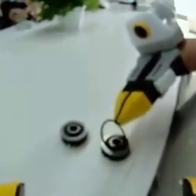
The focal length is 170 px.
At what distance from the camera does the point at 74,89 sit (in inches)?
14.86

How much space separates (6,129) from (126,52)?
0.458 metres

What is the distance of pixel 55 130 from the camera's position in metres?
0.278

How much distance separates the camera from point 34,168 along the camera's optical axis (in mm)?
216

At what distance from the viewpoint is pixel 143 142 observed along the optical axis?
0.256 meters

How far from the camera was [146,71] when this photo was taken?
24.7 centimetres

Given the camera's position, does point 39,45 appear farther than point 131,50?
Yes

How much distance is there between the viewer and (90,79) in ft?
1.355

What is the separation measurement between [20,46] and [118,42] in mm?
422

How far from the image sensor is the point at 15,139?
256mm

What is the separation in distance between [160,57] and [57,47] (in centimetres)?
47.6

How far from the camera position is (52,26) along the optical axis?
3.155ft

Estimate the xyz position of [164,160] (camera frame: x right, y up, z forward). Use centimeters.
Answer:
(10.7, -10.1, 24.2)

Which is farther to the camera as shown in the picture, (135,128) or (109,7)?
(109,7)

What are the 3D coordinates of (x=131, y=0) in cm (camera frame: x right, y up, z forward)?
(39.4, 119.3, 176.6)

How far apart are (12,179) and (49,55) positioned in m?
0.446

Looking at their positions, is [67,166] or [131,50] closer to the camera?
[67,166]
